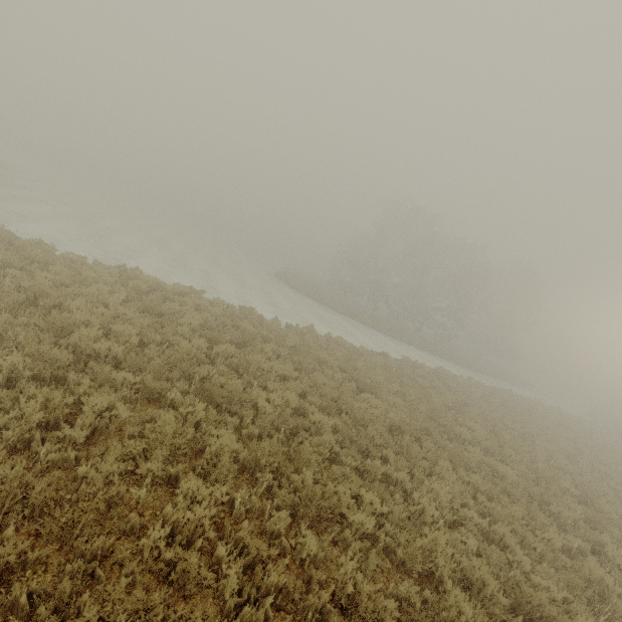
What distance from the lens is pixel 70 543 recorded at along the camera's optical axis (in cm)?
345

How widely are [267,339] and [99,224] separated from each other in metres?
19.0

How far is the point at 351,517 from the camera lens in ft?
17.3

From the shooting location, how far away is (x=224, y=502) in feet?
16.7

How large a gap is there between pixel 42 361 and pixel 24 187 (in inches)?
1014

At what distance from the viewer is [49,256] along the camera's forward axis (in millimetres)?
10584

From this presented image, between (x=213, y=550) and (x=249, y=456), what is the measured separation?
1651 mm

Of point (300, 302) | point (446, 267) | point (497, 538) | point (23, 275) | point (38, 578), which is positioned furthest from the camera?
point (446, 267)

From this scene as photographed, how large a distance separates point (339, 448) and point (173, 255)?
22.1 meters

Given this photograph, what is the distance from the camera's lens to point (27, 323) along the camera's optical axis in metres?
6.87

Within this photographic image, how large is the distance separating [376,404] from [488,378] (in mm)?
33756

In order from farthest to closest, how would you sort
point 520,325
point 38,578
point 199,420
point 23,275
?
point 520,325 → point 23,275 → point 199,420 → point 38,578

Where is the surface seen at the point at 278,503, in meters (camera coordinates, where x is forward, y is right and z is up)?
(5.24, -0.52, -3.15)

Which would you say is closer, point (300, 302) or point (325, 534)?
point (325, 534)

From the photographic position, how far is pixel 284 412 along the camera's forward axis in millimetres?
7635

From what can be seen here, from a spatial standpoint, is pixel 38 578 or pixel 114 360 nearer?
pixel 38 578

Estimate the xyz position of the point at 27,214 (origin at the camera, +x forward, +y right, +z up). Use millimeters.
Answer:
(17241, -15002, 5102)

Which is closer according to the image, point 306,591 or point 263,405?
point 306,591

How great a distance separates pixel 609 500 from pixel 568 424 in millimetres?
17522

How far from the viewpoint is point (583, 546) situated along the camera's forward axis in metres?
7.86

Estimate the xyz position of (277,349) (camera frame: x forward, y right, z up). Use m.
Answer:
(12.06, -1.23, -1.44)
